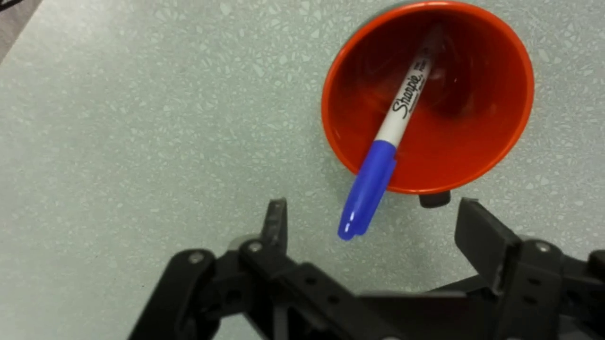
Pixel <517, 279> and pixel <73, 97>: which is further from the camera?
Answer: Pixel <73, 97>.
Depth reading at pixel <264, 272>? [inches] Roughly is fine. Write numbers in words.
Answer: Four inches.
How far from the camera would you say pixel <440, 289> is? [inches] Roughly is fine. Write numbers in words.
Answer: Twelve inches.
